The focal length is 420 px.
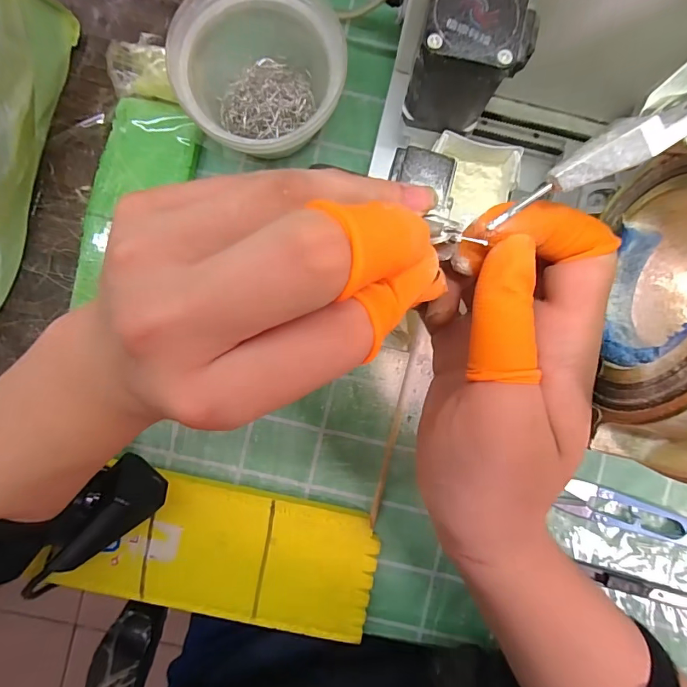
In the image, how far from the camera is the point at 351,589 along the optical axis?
0.271m

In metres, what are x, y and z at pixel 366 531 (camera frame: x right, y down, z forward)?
(0.015, 0.121, 0.270)

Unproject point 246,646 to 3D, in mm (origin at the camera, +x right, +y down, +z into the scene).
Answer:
(-73, 225, 312)

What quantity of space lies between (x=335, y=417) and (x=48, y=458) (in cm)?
16.0

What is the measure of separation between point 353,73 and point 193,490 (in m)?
0.302

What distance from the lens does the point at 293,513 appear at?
26.9 cm

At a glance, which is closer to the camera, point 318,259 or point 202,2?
point 318,259

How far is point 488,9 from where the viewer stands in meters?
0.176

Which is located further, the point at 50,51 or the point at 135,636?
the point at 135,636

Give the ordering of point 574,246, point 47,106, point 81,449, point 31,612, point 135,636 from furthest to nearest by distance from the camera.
point 31,612 → point 135,636 → point 47,106 → point 81,449 → point 574,246

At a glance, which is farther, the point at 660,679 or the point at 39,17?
the point at 39,17

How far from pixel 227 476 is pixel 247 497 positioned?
2.2cm

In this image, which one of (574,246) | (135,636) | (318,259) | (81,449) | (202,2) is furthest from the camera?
(135,636)

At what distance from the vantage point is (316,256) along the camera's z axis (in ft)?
0.288

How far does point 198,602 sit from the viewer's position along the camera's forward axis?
0.268 metres

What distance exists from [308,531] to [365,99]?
0.960ft

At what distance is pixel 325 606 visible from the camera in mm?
269

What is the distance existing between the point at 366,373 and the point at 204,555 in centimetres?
15.6

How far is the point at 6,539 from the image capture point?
0.576 feet

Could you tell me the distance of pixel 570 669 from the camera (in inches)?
7.51

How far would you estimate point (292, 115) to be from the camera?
25.4cm

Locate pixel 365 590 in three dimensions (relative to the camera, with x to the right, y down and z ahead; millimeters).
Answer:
(14, 159, 271)
